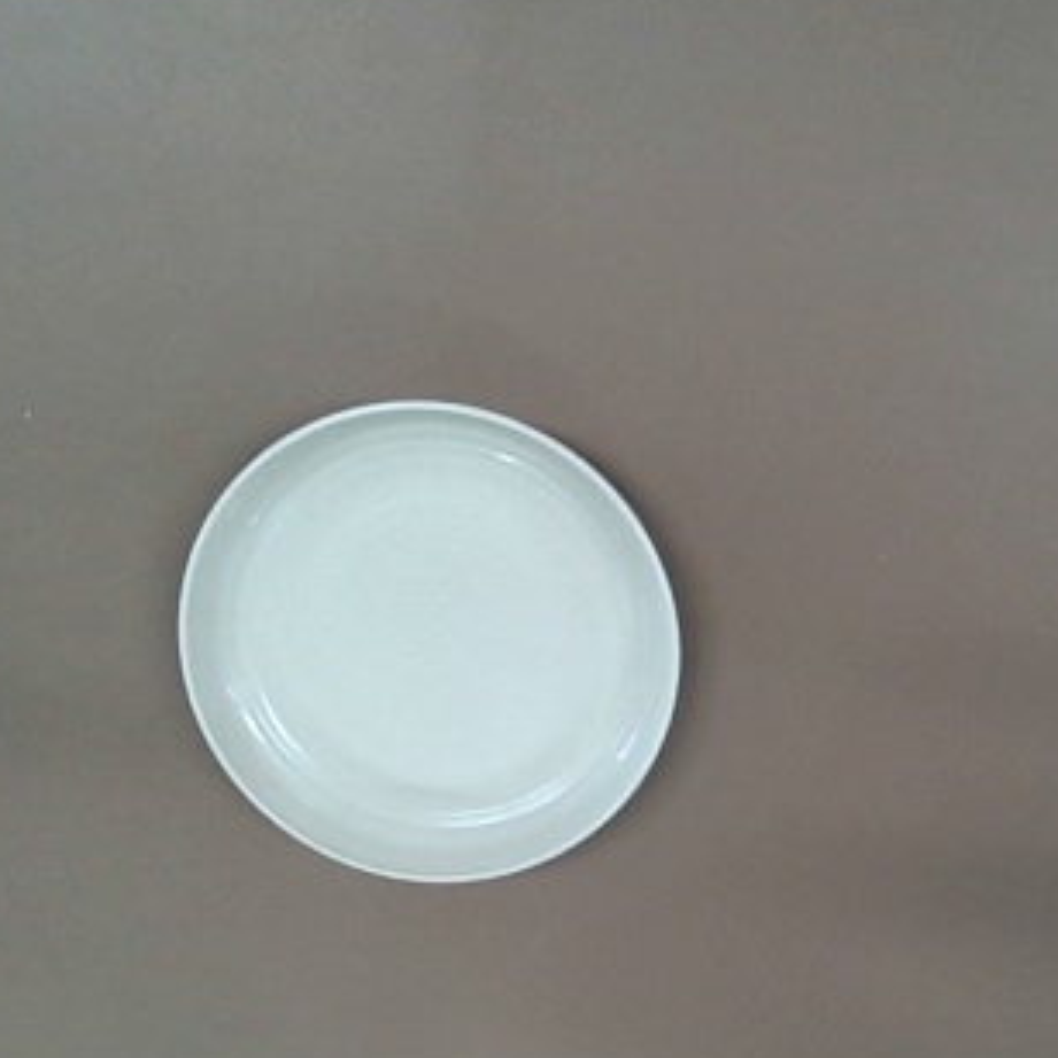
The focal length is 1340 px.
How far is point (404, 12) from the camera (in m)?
0.478
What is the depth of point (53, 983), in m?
0.611
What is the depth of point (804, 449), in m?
0.529
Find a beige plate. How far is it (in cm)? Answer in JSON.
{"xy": [432, 642], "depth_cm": 55.2}
